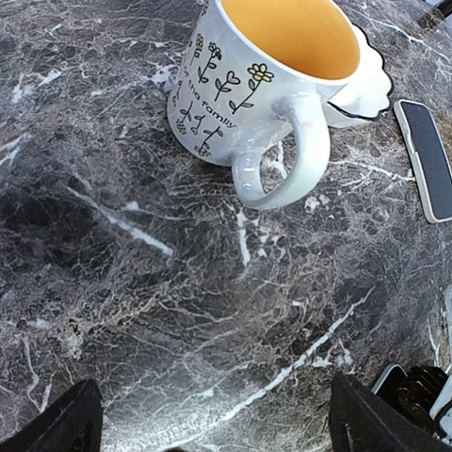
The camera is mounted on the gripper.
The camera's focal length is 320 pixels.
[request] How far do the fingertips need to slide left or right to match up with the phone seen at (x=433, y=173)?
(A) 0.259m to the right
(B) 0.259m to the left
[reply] A
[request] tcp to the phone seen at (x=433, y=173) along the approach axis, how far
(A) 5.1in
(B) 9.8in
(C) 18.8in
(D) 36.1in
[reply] B
